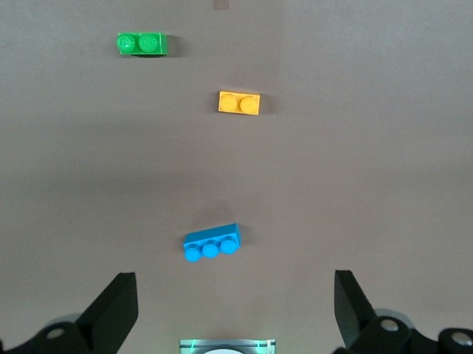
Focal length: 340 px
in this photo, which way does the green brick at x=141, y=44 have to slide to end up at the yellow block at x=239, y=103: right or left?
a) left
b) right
b)
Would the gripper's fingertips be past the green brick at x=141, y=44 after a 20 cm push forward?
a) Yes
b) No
b)
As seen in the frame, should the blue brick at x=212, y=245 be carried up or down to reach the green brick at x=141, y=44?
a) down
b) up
b)
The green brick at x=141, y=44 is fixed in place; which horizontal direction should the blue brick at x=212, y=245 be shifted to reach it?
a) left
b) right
a)
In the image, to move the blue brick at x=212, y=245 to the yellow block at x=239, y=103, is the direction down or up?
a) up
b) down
a)
